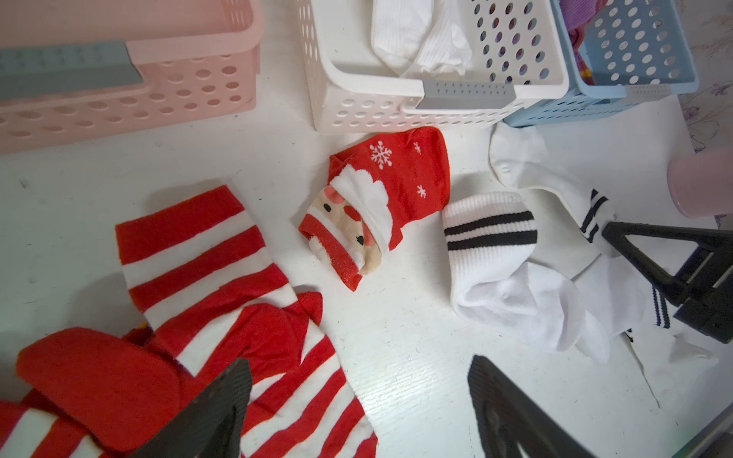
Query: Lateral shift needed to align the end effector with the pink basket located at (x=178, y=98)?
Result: 0.117 m to the left
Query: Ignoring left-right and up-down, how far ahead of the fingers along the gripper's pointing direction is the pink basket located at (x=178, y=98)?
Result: roughly 0.118 m
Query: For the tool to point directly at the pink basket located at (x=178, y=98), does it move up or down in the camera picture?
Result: up
